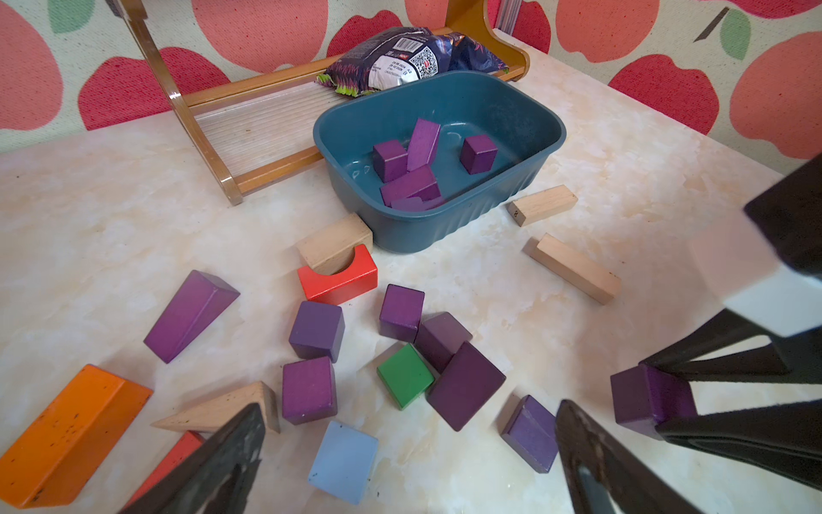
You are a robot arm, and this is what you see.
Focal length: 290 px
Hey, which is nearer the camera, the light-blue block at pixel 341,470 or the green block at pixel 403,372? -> The light-blue block.
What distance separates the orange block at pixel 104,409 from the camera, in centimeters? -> 16.4 centimeters.
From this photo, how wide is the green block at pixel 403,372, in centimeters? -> 2.9 centimeters.
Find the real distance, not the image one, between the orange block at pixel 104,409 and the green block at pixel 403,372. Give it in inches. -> 6.9 inches.
